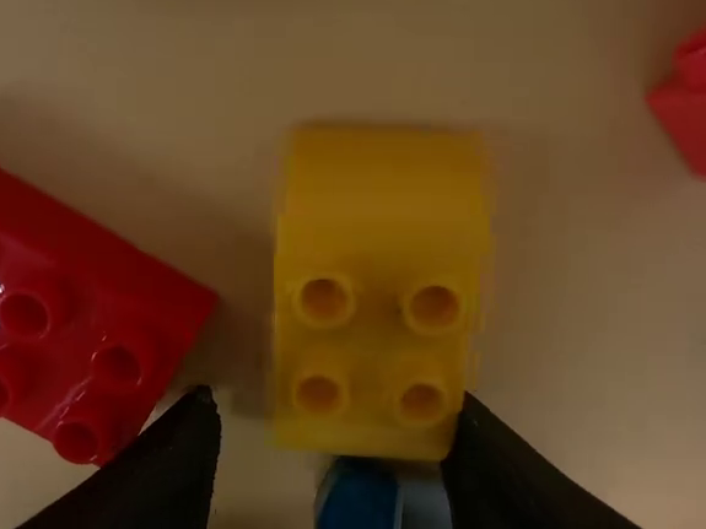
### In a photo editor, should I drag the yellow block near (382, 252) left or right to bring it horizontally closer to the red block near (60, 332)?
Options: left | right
left

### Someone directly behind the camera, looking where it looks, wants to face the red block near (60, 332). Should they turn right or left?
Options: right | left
left

